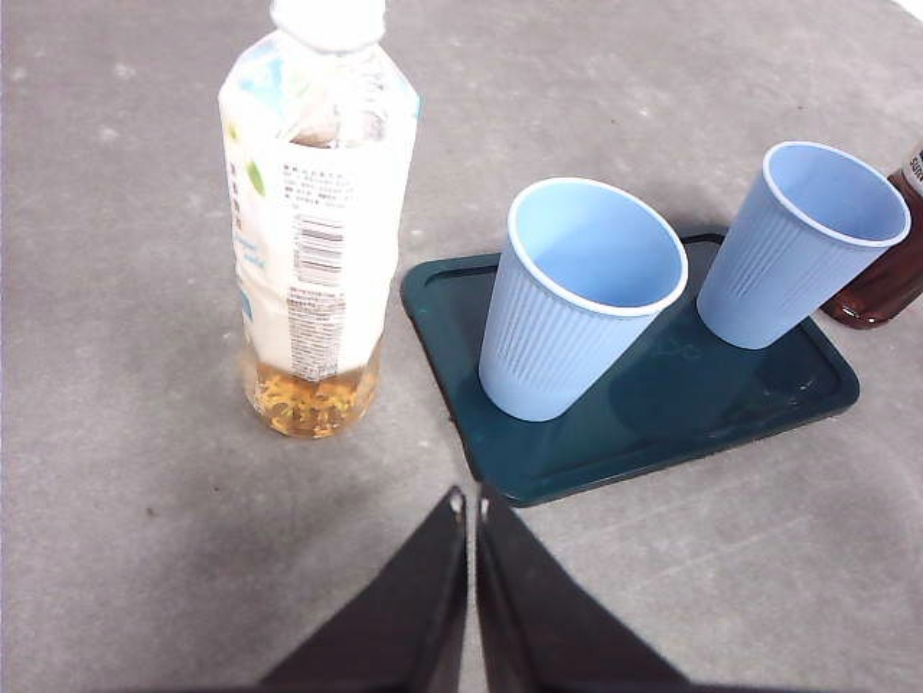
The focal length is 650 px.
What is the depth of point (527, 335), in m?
0.292
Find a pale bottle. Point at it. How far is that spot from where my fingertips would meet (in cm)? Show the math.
Where the fingertips would meet: pixel (477, 505), depth ≈ 12.3 cm
Pale bottle: pixel (320, 215), depth ≈ 19.7 cm
Forward = object depth − fingertip depth = 19.7 − 12.3 = 7.4 cm
Right of the fingertips ≈ -4.7 cm
Down from the fingertips ≈ -6.9 cm
Distance = √(forward² + right² + down²) = √(7.4² + (-4.7)² + (-6.9)²) = 11.2 cm
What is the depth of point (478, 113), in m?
0.523
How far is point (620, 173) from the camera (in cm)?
51.5
